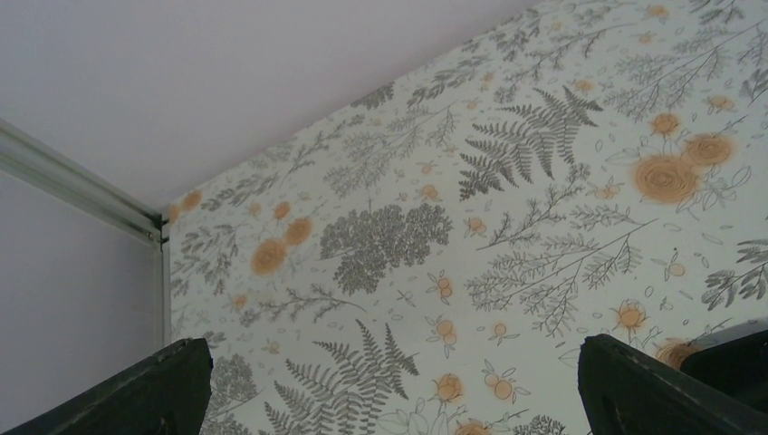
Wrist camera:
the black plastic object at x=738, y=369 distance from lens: 23.2 cm
